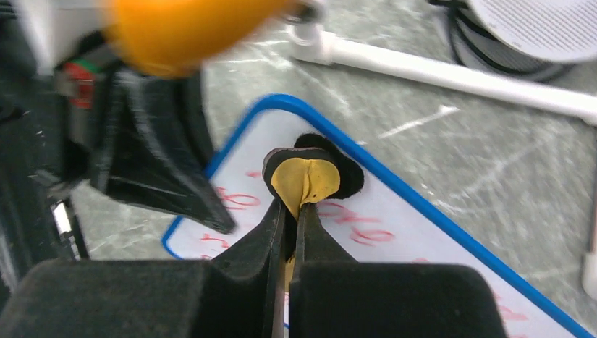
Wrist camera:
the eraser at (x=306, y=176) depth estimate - 13.3 centimetres.
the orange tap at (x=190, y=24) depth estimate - 5.2 centimetres.
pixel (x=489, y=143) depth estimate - 35.2 centimetres.
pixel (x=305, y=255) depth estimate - 8.1 centimetres.
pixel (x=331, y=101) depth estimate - 35.1 centimetres.
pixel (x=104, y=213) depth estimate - 33.6 centimetres.
